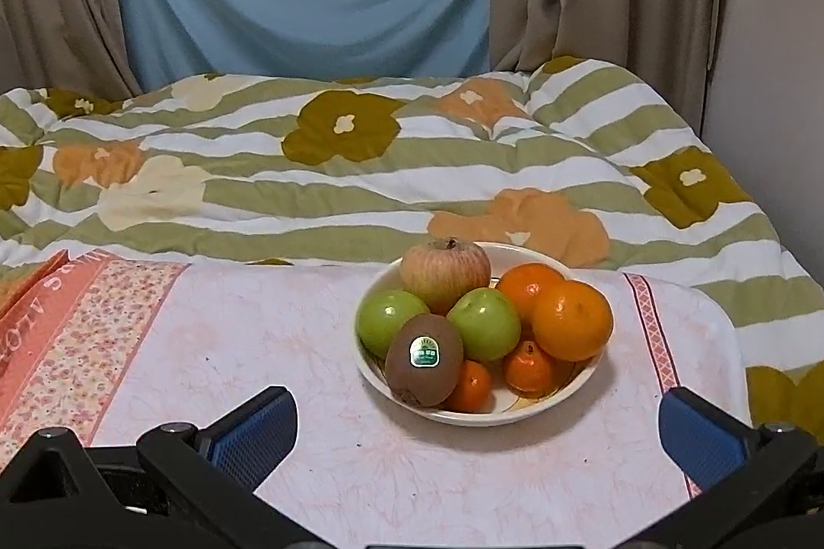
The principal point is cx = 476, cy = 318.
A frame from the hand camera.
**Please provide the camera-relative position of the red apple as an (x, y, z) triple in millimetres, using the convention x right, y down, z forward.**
(-24, 10, 437)

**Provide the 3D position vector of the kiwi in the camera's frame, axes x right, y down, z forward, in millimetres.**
(-30, 62, 355)

